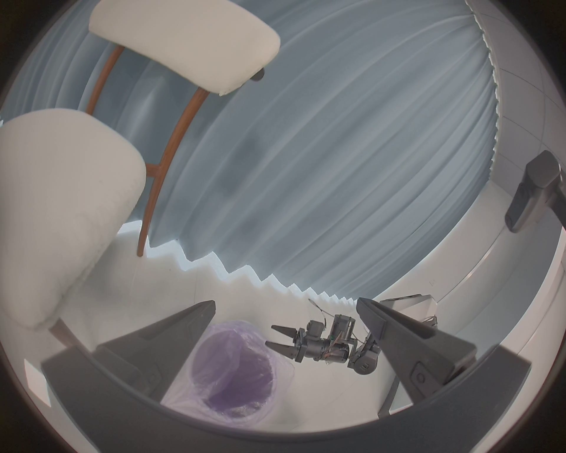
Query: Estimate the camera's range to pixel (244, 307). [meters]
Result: 0.730
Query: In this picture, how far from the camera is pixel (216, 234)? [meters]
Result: 0.611
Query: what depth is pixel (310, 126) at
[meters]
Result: 0.451
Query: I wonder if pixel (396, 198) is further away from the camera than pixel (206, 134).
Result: yes
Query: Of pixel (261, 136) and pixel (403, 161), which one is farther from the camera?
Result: pixel (403, 161)
